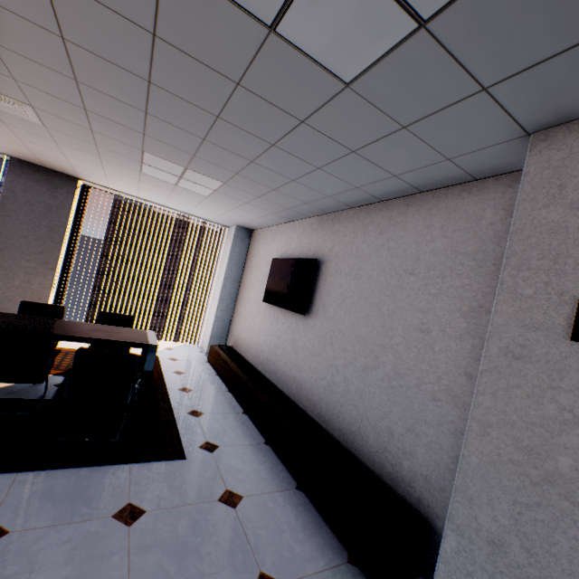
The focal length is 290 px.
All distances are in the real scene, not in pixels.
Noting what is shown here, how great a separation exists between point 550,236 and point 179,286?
6367cm

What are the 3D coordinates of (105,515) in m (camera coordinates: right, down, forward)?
(-1.26, 1.55, 1.98)

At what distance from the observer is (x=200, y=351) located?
6.71 meters

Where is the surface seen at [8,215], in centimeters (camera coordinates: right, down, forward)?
(-493, -129, 508)

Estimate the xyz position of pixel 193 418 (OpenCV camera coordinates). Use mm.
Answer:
(-1188, 1589, 3568)

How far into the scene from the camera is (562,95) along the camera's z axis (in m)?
1.41

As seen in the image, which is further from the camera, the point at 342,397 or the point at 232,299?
the point at 232,299

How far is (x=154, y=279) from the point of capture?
190ft

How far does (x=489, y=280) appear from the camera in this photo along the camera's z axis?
2115 millimetres

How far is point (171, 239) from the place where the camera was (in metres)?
58.8

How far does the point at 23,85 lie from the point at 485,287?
4.16 meters

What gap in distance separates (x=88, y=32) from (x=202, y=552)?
3.30 m

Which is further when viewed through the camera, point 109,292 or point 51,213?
point 109,292

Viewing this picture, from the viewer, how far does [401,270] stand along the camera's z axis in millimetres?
2818

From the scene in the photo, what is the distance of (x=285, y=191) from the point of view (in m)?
3.63

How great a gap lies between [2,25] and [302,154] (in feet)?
6.98

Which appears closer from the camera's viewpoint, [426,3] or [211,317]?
[426,3]

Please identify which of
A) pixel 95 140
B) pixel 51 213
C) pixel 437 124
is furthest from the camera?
pixel 51 213

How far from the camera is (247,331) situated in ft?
18.9

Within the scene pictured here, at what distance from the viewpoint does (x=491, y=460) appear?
1.55 metres

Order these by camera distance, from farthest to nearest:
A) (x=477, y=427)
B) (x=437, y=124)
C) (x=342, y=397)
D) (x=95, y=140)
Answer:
1. (x=95, y=140)
2. (x=342, y=397)
3. (x=437, y=124)
4. (x=477, y=427)

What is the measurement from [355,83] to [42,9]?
5.93 feet

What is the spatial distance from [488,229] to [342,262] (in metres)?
1.67
